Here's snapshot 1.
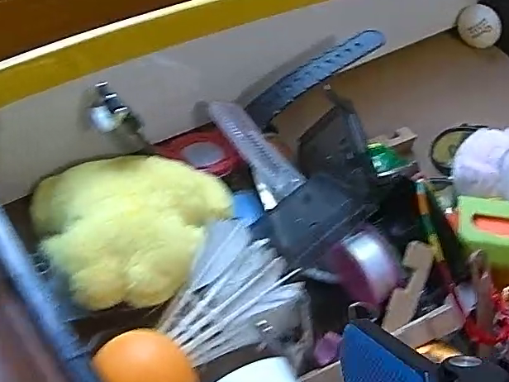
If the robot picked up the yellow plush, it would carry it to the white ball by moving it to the right in the frame.
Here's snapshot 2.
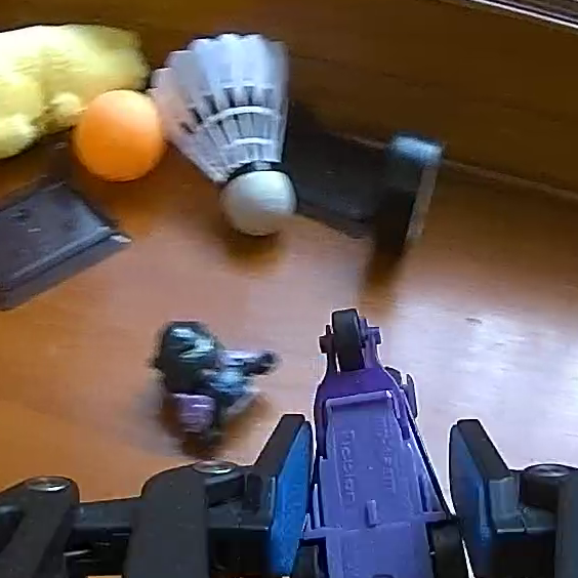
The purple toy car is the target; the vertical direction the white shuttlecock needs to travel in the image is down.
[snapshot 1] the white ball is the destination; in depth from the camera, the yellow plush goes farther
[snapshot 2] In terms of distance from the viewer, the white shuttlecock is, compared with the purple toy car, farther.
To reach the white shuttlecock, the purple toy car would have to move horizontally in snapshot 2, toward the left.
